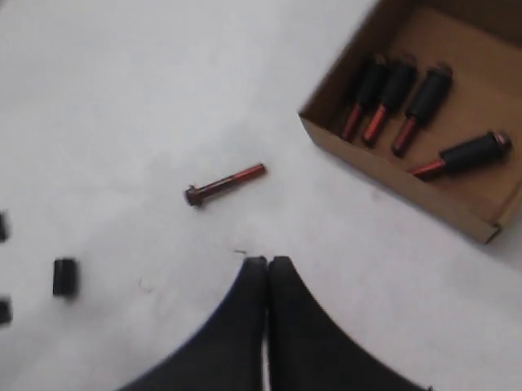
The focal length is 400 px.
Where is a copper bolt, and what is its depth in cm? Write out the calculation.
Position in the image: (224, 184)
Opposite edges: (186, 199), (265, 173)
Size in pixels = √((265 - 186)² + (199 - 173)²) = 83 px
True size ≈ 7.0 cm
Distance from the camera = focal length × true size / size in pixels = 400 × 7.0 / 83 = 33.7 cm
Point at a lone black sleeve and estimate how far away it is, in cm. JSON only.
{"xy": [66, 278], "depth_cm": 34.6}
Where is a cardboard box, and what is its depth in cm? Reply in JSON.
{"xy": [391, 174], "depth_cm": 26.5}
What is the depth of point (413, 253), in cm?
28.7
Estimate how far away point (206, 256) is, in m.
0.327
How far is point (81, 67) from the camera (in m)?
0.413
